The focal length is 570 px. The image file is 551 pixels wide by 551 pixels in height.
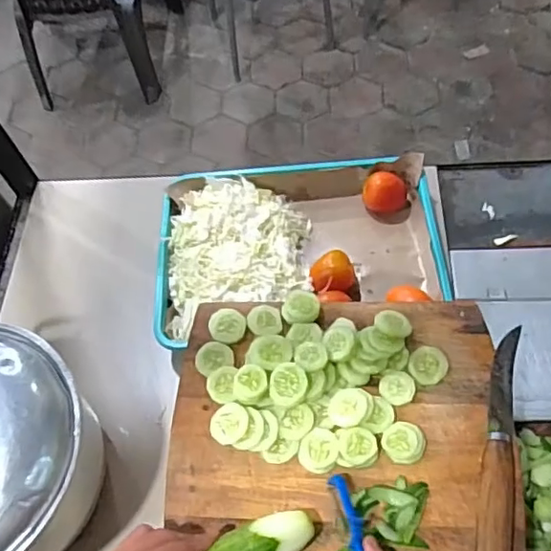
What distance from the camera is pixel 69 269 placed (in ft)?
2.638

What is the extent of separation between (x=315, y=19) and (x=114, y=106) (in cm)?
91.1

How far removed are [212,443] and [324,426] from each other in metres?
0.103

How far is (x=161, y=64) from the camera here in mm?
2424

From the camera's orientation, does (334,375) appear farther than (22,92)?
No

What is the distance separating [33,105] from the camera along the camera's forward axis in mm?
2393

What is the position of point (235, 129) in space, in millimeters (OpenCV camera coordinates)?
(-144, -544, 2211)

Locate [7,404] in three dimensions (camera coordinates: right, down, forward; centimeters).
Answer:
(-23.3, 11.4, 50.9)

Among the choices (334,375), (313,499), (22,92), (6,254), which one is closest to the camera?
(313,499)

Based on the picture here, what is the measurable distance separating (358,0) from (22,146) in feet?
4.933

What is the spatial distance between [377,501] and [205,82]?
84.88 inches

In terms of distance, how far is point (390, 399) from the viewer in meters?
0.512

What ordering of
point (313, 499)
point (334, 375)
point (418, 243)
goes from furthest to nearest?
point (418, 243)
point (334, 375)
point (313, 499)

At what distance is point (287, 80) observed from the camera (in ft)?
7.636

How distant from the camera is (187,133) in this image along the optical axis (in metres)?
2.229

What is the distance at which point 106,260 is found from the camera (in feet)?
2.690

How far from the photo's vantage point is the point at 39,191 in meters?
0.897

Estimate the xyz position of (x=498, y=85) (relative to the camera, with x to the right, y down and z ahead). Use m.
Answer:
(0.844, -0.710, 2.165)

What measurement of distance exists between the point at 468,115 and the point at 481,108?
0.198 ft

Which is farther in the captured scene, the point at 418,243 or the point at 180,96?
the point at 180,96

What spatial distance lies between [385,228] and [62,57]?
2.181 meters

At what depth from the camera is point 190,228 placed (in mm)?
762

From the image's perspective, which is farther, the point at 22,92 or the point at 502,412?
the point at 22,92
